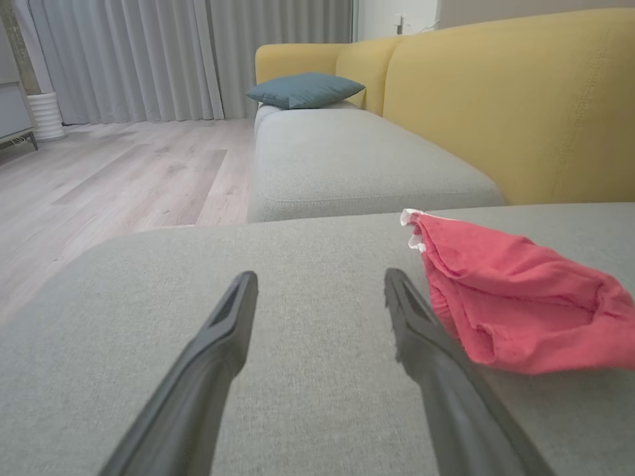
Check whether the distance from the camera to point (556,396) is below 400 mm.

Yes

Of point (225,451) and point (31,290), which is a longer way from the camera? Reply in plain English.

Between point (31,290) and point (225,451), the one that lies farther from the camera is point (31,290).

How far does the camera sit from point (287,52)? A rough figure will do. Reply in plain English.

Point (287,52) appears at a camera distance of 2634 mm.

dist point (225,451) to point (79,19)? A rough figure will do. Reply in plain English.

The 3D distance between point (225,451) and point (79,19) comes to 4152 mm.

